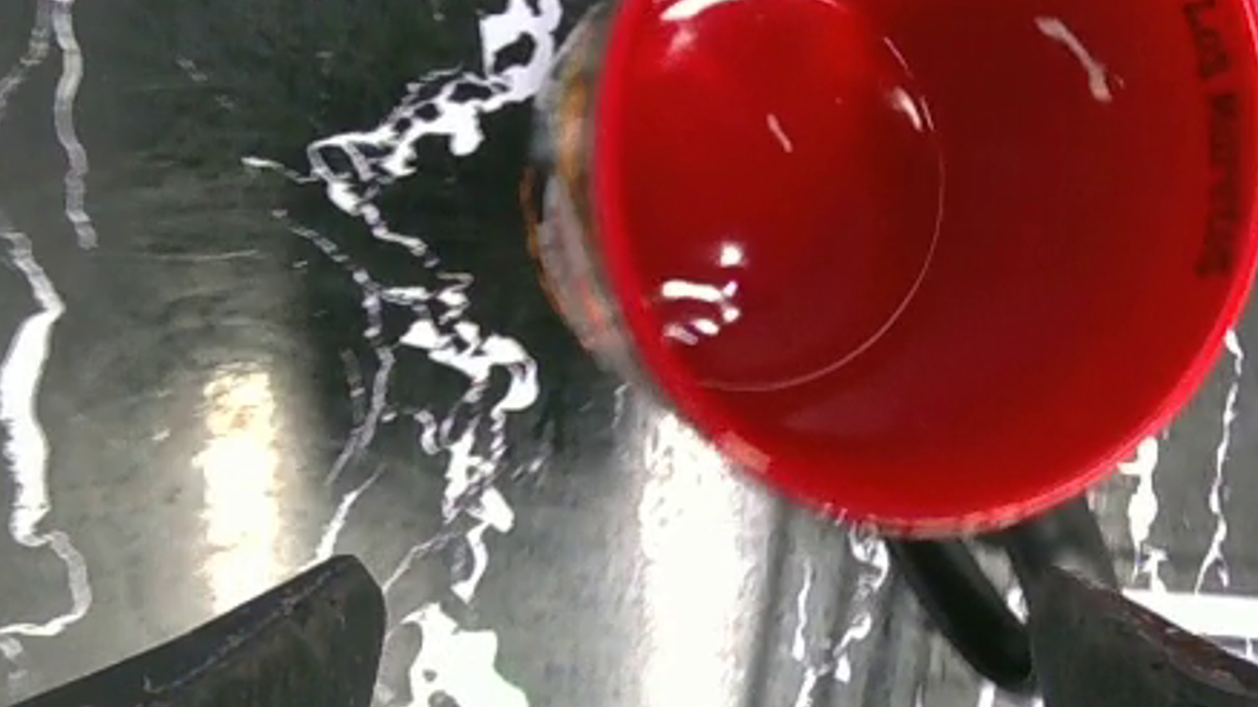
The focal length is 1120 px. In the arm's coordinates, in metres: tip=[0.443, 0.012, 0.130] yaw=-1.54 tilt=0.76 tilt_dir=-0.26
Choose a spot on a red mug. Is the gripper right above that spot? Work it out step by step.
Red mug: pixel (903, 182)
Spot straight below the gripper: (582, 450)
Gap right in the picture ≈ 0.072 m
Gap up in the picture ≈ 0.062 m
Picture right, in the arm's axes = (cos(yaw), sin(yaw)) = (cos(-1.54), sin(-1.54)) = (0.031, -1.000)
Picture up, in the arm's axes = (-sin(yaw), cos(yaw)) = (1.000, 0.031)
Move = gap right × picture right + gap up × picture up = 0.072 × (0.031, -1.000) + 0.062 × (1.000, 0.031) = (0.064, -0.070) m
New position = tip + move = (0.443, 0.012) + (0.064, -0.070) = (0.507, -0.058) m
Length of the move = √(0.064² + (-0.070)²) = 0.095 m
Lined up (within 0.02 m)? 0.095 ≥ 0.02, so no
